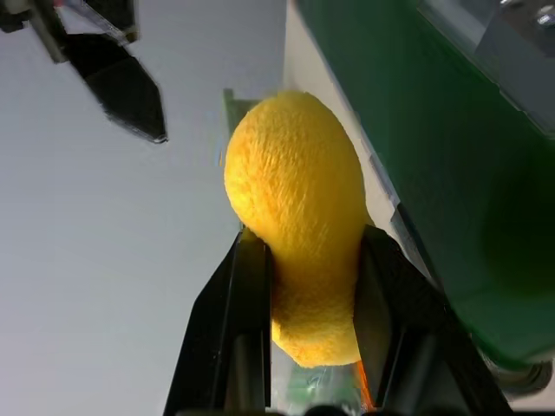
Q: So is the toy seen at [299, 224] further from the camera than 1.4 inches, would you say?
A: yes
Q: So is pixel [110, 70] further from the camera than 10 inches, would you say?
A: no
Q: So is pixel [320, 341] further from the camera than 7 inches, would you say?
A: no
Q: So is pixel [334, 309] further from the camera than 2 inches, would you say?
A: yes
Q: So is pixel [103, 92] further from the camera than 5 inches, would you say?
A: yes
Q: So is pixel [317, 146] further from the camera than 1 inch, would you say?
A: yes
